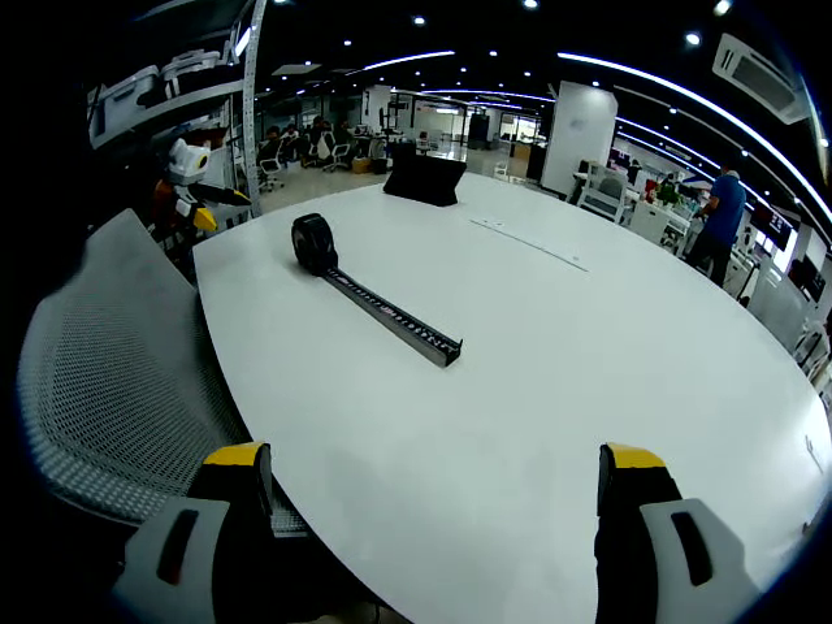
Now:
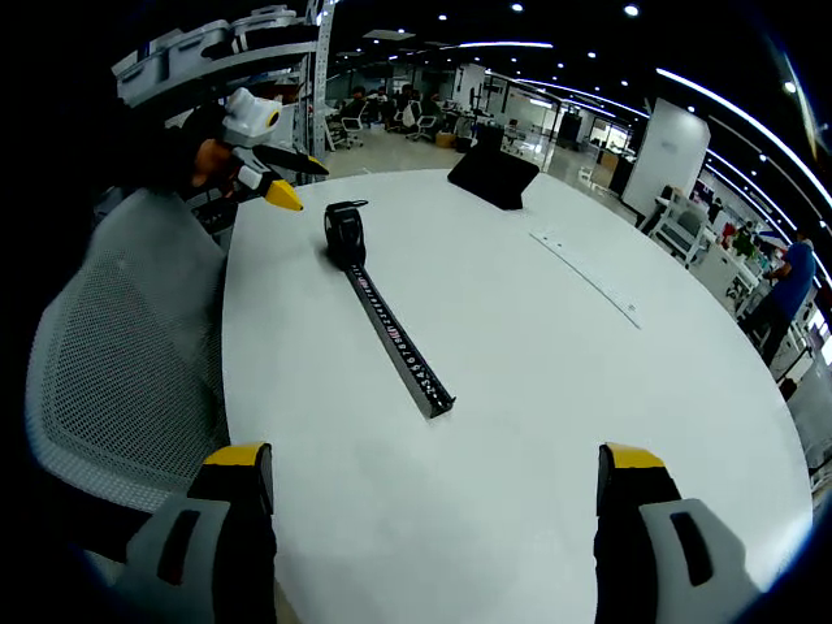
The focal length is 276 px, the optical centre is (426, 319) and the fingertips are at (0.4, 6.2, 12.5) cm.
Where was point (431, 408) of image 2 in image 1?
[444, 357]
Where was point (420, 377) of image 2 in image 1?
[424, 336]
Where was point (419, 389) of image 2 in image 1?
[427, 345]
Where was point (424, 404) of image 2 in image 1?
[435, 356]
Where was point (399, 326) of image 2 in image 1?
[390, 305]
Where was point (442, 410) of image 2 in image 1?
[454, 355]
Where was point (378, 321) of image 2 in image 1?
[368, 306]
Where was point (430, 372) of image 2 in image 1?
[432, 330]
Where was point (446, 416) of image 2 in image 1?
[458, 362]
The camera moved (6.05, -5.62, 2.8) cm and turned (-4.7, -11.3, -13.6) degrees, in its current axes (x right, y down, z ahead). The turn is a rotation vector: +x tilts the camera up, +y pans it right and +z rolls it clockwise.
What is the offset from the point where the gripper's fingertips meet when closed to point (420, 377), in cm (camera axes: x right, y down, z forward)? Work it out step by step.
Same point in image 1: (424, 336)
Lens distortion: small
With the camera's turn undone = (424, 336) rotated by (4.7, 11.3, 13.6) degrees = (477, 319)
Disparity in y = 319 − 377 = -58 px
Pixels from centre = 319 − 319 = 0 px
Depth = (focal length × move down − pixels from centre × move ahead) ÷ disparity = (276 × (-5.62) − 0 × 2.8) ÷ (-58) = (-1551.12 − 0) ÷ (-58) = -1551.12 ÷ (-58) = 26.7 cm
Right of the camera = (x − centre x) × depth ÷ focal length = (420 − 426) × 26.7 ÷ 276 = -0.6 cm
Down from the camera = (y − centre y) × depth ÷ focal length = (377 − 319) × 26.7 ÷ 276 = 5.6 cm
Offset = (right, down, depth) − fingertips = (-0.6, 5.6, 26.7) − (0.4, 6.2, 12.5) = (-1.0, -0.6, 14.2) cm
Between the fingers? no
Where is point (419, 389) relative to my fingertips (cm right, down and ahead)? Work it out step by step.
Same point in image 1: (427, 345)
Lens distortion: small
With the camera's turn undone = (427, 345) rotated by (4.7, 11.3, 13.6) degrees = (478, 329)
Disparity in y = 329 − 389 = -60 px
Pixels from centre = 329 − 319 = 10 px
Depth = (focal length × move down − pixels from centre × move ahead) ÷ disparity = (276 × (-5.62) − 10 × 2.8) ÷ (-60) = (-1551.12 − 28) ÷ (-60) = -1579.12 ÷ (-60) = 26.3 cm
Right of the camera = (x − centre x) × depth ÷ focal length = (419 − 426) × 26.3 ÷ 276 = -0.7 cm
Down from the camera = (y − centre y) × depth ÷ focal length = (389 − 319) × 26.3 ÷ 276 = 6.7 cm
Offset = (right, down, depth) − fingertips = (-0.7, 6.7, 26.3) − (0.4, 6.2, 12.5) = (-1.1, 0.5, 13.8) cm
Between the fingers? no
